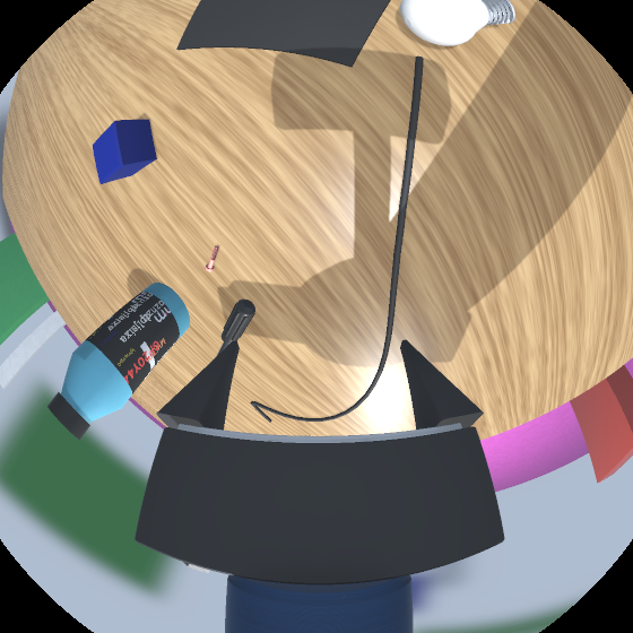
what depth is the bottle at pixel [119, 357] at
Answer in cm.
11.0

What's the camera depth reading for the screwdriver at pixel [237, 322]? Answer in cm.
14.6

What is the depth value of the cube at pixel [123, 149]? Answer in cm.
7.8

Give an estimate of the distance between the bolt at pixel [211, 260] and the screwdriver at pixel [237, 322]. Answer in cm.
4.2

Tell which is farther away: the bolt at pixel [211, 260] or the spot at [330, 175].
bolt at pixel [211, 260]

Is the spot at [170, 215] out past 30 centimetres from the camera?
no

Which has the larger depth value, the spot at [197, 282] or the spot at [442, 218]?
spot at [197, 282]

